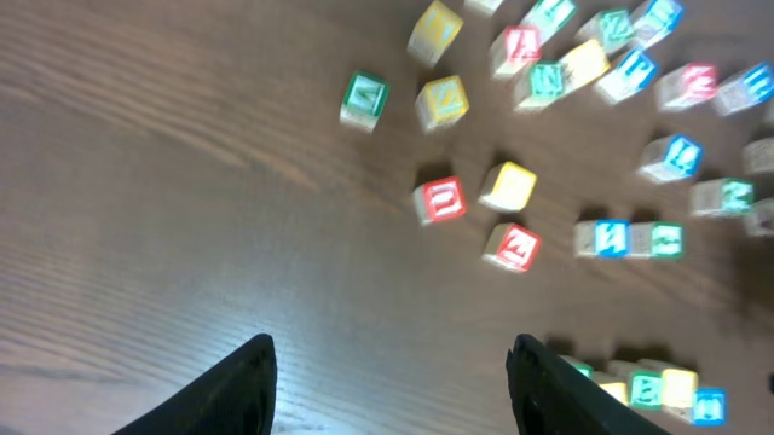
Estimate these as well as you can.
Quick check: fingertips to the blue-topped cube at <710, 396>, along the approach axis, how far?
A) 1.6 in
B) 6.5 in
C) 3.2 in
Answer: B) 6.5 in
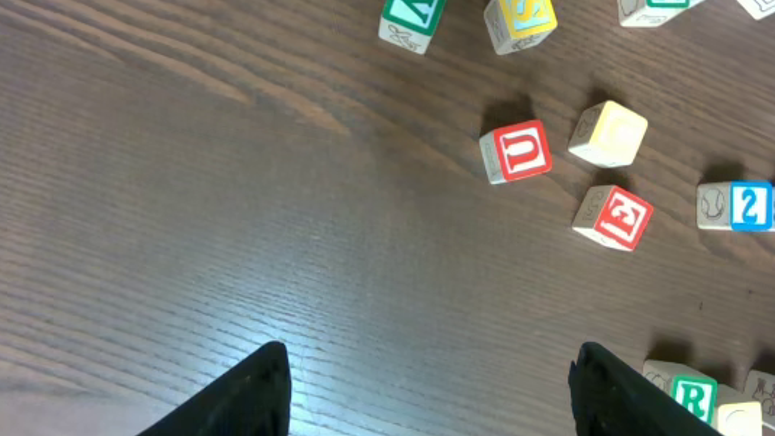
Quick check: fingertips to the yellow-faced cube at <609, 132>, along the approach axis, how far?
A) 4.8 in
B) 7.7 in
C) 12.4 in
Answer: B) 7.7 in
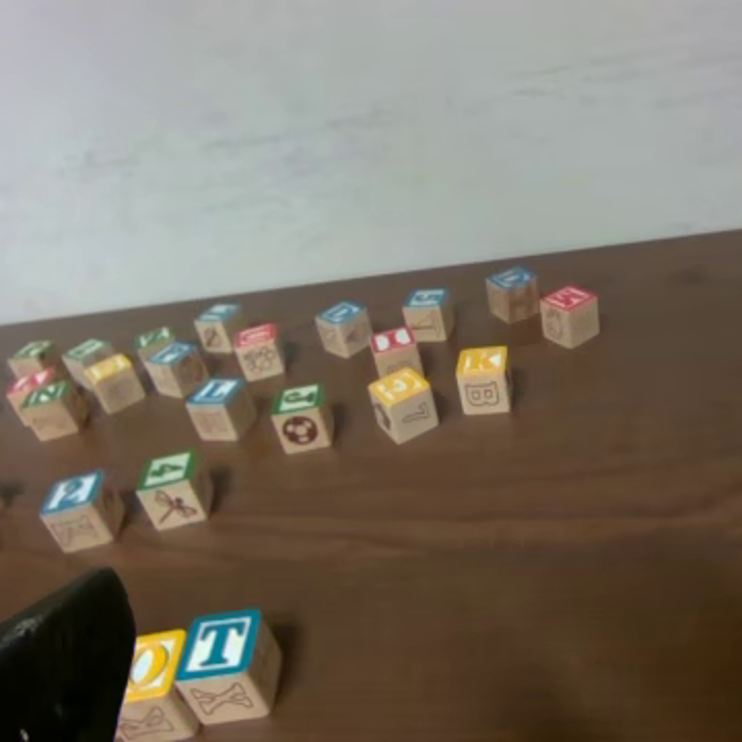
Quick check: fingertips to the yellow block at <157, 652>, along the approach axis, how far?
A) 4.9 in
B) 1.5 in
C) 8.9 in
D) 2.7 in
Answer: A) 4.9 in
